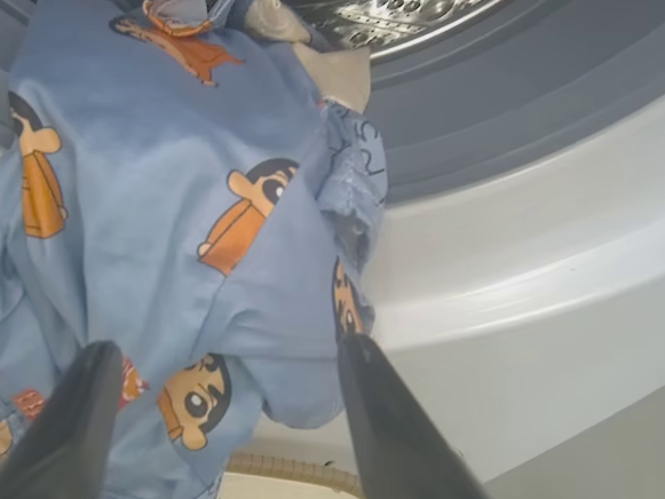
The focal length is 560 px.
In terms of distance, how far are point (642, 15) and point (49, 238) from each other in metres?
0.202

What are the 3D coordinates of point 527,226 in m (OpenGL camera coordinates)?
(0.078, 0.009, -0.243)

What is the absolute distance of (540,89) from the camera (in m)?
0.216

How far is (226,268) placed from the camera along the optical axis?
6.59 inches

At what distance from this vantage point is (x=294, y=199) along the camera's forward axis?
0.175 m

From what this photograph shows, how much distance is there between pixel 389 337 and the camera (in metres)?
0.256

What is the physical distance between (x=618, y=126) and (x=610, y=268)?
6.1 cm

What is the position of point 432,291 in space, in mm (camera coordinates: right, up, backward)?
(41, -18, -247)

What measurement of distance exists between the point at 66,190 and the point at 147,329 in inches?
1.87

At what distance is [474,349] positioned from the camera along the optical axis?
26.7 centimetres

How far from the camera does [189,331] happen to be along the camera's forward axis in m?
0.166

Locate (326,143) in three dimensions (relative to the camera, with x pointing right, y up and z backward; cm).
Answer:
(-0.3, 3.5, -19.1)

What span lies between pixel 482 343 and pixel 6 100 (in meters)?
0.214

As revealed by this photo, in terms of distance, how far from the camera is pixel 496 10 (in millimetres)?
262

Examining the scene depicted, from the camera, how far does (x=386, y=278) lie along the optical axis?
0.816ft

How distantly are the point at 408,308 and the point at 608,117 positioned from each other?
0.102 metres

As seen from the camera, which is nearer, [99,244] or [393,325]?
[99,244]

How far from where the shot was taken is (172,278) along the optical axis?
0.163 meters
